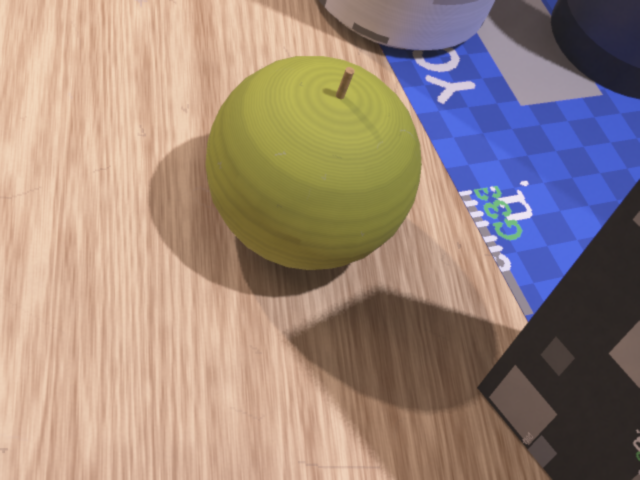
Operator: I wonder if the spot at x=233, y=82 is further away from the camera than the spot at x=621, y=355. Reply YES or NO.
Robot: YES
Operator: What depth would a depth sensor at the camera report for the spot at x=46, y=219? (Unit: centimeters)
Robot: 32.3 cm
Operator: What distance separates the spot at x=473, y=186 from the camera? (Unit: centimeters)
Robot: 37.5 cm
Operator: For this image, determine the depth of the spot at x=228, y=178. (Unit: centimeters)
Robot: 30.3 cm
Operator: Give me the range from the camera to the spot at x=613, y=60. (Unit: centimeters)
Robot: 41.4 cm
